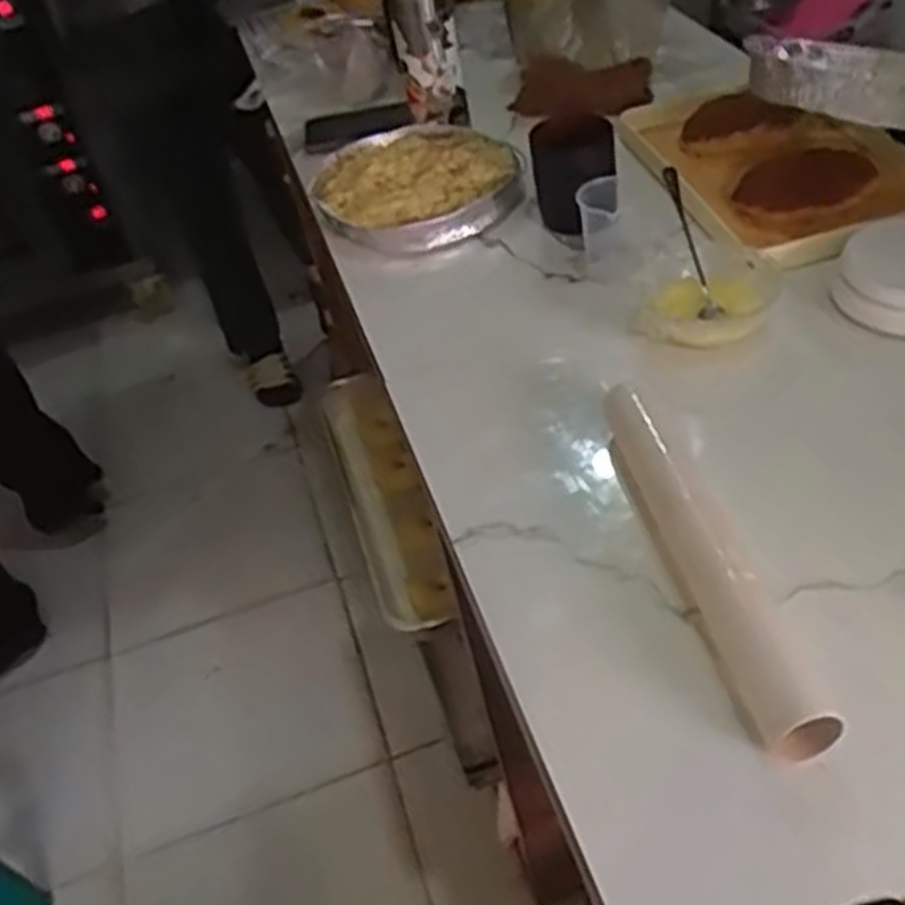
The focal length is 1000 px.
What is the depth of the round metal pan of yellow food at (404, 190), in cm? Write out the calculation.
Opposite edges: (321, 217), (521, 159)
Actual size ≈ 22.1 cm
Apparent size = √((521 - 321)² + (217 - 159)²) = 208 px
Depth = focal length · actual size / apparent size = 1000 · 22.1 / 208 = 106.2 cm
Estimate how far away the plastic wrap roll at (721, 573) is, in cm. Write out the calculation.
Opposite edges: (604, 401), (815, 757)
Actual size ≈ 27.0 cm
Apparent size = √((815 - 604)² + (757 - 401)²) = 414 px
Depth = focal length · actual size / apparent size = 1000 · 27.0 / 414 = 65.2 cm
